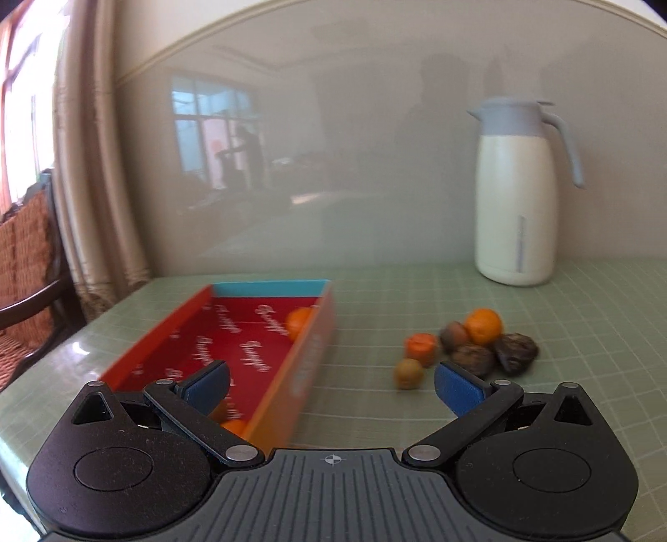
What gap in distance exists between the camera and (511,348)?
0.790ft

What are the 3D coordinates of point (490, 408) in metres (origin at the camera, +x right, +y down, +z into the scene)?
(0.045, 0.034, 0.076)

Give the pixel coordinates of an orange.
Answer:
(299, 322)

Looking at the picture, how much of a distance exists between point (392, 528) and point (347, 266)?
0.555m

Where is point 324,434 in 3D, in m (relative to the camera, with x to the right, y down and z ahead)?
(-0.006, 0.114, 0.224)

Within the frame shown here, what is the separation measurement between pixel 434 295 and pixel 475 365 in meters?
0.181

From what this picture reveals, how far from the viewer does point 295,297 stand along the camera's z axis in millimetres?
373

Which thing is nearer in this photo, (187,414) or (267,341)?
(187,414)

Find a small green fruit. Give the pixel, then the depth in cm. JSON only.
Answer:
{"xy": [409, 373], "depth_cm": 24.6}

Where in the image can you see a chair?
[29, 267]

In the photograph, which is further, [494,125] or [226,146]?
[226,146]

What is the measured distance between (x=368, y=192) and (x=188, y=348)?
384mm

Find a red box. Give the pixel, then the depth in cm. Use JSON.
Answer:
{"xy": [175, 334], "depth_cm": 32.2}

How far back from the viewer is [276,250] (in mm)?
613

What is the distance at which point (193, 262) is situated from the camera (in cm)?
67.4

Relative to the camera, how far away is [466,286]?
1.383ft

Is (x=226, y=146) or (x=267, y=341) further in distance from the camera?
(x=226, y=146)

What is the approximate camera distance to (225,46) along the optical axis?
0.462 m

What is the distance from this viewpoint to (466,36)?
0.360 m

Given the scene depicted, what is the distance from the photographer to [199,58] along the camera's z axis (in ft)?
1.582

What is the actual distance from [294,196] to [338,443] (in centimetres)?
45.7
